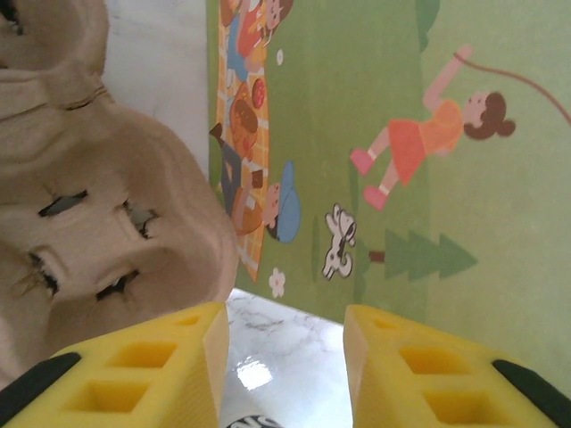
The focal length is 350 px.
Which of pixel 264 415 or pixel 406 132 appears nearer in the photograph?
pixel 406 132

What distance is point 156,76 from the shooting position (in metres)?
0.215

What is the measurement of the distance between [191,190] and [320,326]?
17.0cm

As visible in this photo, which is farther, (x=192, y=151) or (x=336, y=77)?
(x=192, y=151)

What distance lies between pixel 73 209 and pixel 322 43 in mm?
134

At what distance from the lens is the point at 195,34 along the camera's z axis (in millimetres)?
229

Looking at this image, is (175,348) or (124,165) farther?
(124,165)

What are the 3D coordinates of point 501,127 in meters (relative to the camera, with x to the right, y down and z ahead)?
(0.051, -0.020, 0.081)

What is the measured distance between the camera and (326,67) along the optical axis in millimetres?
133

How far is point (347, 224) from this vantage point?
0.408 feet

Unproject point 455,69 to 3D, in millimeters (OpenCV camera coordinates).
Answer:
(44, -37, 90)

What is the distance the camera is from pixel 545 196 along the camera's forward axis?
2.88 inches

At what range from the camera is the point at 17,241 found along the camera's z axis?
0.152 m

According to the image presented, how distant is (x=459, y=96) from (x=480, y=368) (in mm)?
65

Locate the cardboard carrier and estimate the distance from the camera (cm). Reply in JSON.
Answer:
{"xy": [99, 224], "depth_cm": 17.0}

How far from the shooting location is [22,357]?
12.5cm

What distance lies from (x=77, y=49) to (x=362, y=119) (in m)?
0.113

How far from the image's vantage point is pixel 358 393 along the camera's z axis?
81 millimetres
